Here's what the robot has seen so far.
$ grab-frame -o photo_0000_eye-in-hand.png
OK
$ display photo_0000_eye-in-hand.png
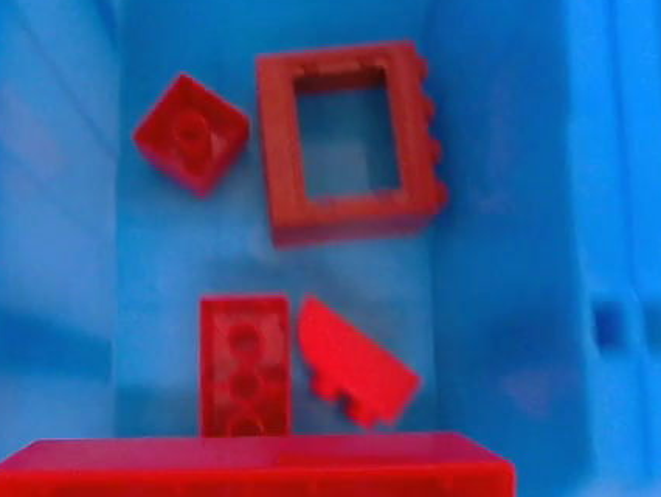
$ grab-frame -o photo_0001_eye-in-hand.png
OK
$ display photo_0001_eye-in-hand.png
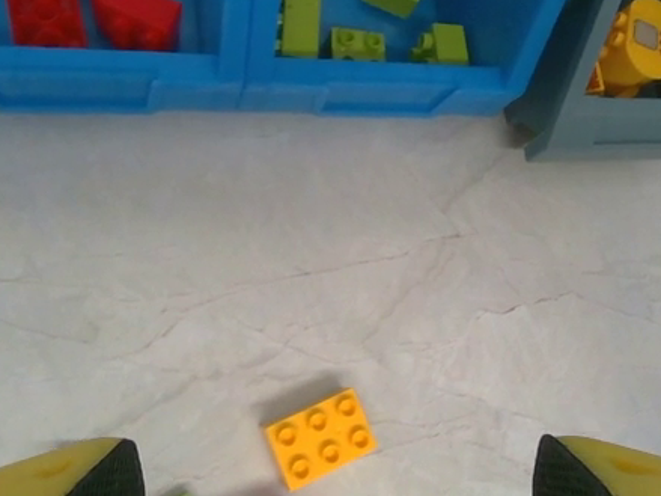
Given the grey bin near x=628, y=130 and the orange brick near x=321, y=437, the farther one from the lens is the grey bin.
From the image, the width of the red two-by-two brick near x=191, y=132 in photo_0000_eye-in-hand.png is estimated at 3.5 centimeters.
